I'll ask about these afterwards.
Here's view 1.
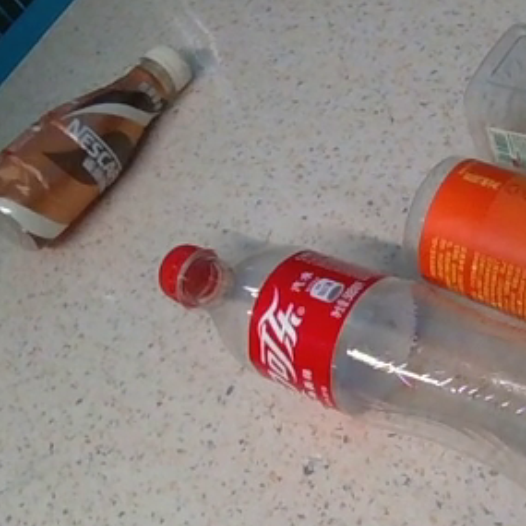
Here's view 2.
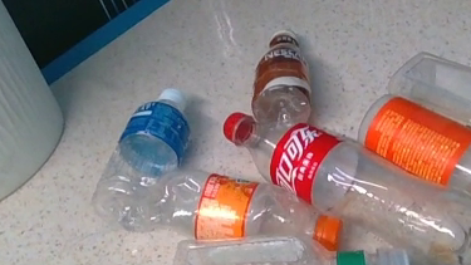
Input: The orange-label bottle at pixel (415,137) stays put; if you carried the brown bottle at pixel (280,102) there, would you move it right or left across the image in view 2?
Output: right
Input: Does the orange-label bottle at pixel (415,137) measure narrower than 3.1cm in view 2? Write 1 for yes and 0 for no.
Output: 0
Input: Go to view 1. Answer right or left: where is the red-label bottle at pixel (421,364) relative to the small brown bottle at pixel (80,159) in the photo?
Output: right
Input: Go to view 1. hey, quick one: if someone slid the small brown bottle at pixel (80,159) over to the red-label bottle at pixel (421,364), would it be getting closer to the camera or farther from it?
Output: closer
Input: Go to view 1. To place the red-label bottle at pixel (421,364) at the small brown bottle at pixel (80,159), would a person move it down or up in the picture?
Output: up
